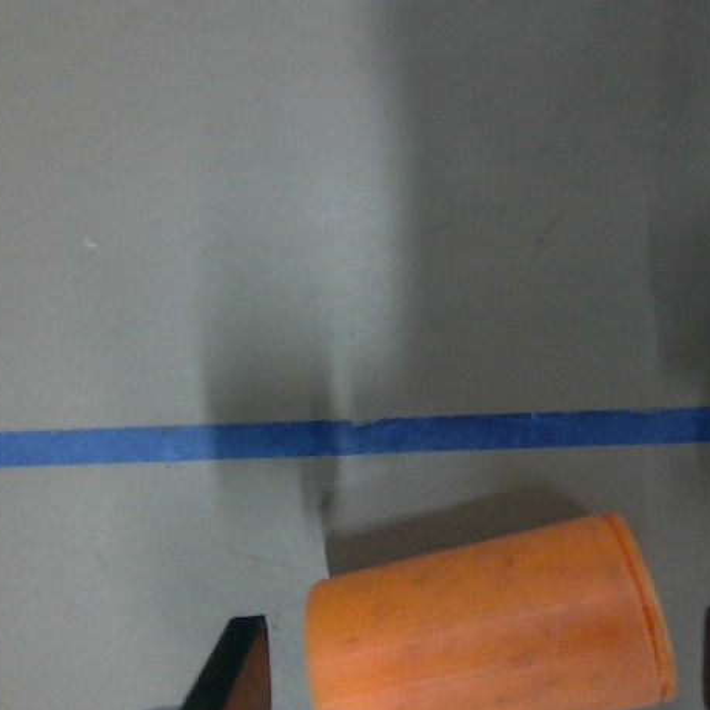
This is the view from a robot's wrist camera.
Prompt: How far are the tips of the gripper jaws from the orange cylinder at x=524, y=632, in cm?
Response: 1.0cm

